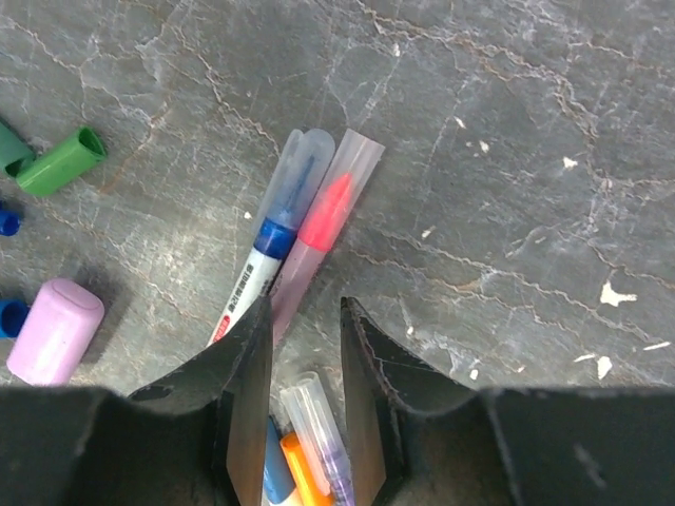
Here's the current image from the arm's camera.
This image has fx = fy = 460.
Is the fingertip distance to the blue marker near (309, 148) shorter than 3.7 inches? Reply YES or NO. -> YES
